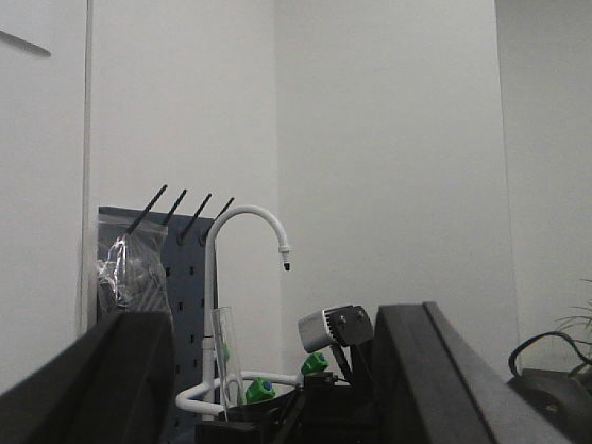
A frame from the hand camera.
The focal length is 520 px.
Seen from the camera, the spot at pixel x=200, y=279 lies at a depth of 4.2 ft.
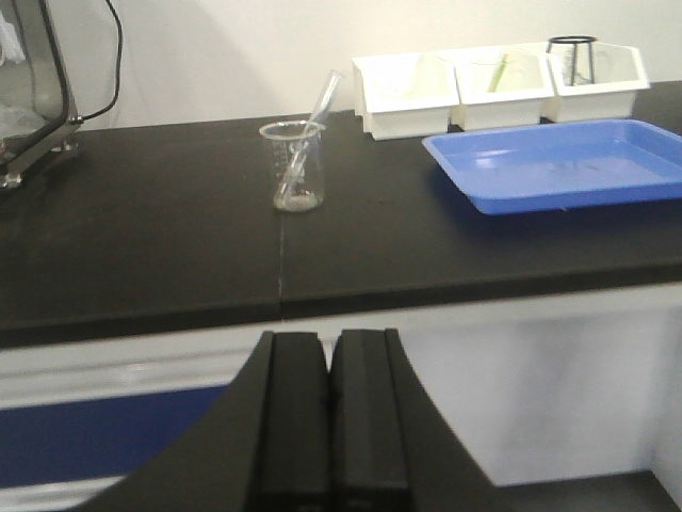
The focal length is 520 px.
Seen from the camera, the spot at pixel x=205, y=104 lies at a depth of 3.7 ft.
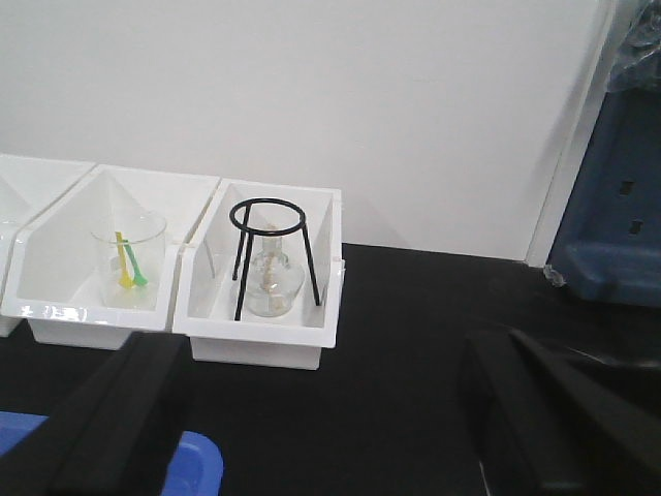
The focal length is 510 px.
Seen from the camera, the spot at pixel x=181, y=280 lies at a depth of 1.6 ft.
